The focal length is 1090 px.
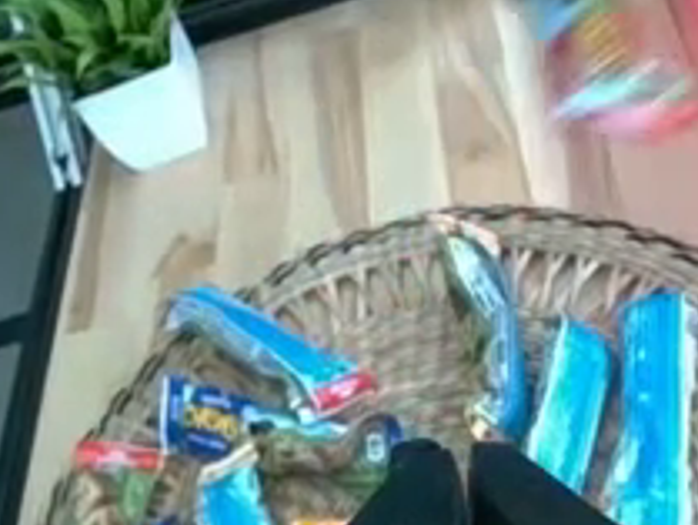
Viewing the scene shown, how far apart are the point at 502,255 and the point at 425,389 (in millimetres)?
82

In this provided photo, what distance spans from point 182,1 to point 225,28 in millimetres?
49

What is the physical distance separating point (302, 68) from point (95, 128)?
0.14 metres

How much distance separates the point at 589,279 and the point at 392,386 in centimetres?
10.4

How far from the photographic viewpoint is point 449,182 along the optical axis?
1.919 ft

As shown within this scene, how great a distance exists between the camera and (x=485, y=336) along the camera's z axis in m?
0.47

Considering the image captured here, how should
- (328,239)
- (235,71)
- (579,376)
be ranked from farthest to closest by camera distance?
(235,71)
(328,239)
(579,376)

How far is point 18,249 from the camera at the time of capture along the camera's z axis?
203.2cm

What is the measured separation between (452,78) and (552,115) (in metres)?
0.07

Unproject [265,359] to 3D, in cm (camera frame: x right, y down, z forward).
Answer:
(-3.8, 4.5, 50.3)

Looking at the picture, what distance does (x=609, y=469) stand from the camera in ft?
1.37

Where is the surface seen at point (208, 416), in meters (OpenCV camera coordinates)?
(-0.064, 0.071, 0.496)

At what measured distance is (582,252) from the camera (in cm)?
51.3

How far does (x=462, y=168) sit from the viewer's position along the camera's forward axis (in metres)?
0.59

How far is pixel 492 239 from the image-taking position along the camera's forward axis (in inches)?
20.85

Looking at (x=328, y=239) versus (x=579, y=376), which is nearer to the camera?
(x=579, y=376)

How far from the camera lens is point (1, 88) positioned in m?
0.78

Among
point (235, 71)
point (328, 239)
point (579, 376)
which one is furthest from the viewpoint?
point (235, 71)

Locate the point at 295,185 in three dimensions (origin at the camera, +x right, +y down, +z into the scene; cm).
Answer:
(-3.0, -4.3, 62.4)

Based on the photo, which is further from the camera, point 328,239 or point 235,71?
point 235,71

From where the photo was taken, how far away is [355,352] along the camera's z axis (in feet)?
1.71

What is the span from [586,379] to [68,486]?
0.807 ft
